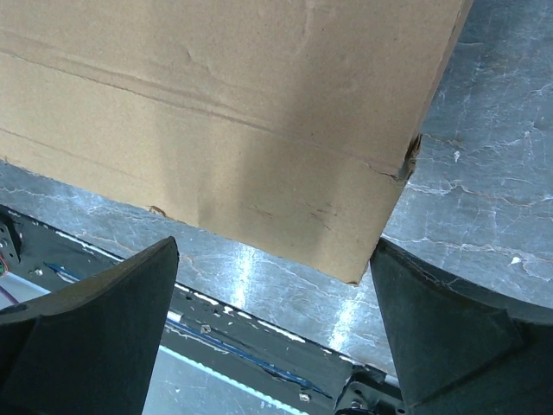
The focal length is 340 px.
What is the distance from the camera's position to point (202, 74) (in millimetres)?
119

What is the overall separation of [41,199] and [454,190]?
0.38m

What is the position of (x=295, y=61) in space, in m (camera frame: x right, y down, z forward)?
(0.006, -0.046, 0.106)

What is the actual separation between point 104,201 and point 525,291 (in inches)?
13.50

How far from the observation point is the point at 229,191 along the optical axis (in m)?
0.14

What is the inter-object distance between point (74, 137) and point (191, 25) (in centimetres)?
8.2

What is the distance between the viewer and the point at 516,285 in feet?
0.71

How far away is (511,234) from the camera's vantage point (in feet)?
0.66

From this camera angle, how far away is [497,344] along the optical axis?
6.5 centimetres

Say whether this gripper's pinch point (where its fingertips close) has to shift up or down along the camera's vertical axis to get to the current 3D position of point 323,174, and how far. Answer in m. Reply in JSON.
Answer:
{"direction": "up", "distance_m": 0.029}

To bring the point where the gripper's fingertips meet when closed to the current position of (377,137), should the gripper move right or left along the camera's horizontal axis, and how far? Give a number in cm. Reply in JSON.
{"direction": "right", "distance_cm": 3.4}

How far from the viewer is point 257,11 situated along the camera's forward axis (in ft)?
0.34

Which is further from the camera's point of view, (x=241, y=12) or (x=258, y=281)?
(x=258, y=281)

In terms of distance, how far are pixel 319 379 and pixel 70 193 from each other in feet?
1.01

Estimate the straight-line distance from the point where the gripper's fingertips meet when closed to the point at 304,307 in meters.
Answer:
0.16

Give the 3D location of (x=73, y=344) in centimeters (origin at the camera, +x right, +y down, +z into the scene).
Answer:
(-4.4, 3.0, 7.3)

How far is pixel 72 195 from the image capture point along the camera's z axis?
1.081 feet

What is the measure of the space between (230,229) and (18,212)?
0.35 metres

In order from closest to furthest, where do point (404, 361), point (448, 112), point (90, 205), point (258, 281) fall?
point (404, 361) < point (448, 112) < point (258, 281) < point (90, 205)

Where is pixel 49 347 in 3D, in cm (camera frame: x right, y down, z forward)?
(-4.4, 2.7, 6.5)

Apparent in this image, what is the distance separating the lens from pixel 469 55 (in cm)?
16.5

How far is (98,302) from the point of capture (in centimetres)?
8.3

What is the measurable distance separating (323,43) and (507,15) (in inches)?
4.41

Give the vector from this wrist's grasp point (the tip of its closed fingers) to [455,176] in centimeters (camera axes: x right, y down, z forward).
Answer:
(10.6, -3.5, 4.6)

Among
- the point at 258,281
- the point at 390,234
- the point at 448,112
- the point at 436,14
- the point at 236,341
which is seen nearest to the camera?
the point at 436,14

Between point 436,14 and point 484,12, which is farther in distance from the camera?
point 484,12

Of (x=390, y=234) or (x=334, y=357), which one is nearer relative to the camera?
(x=390, y=234)
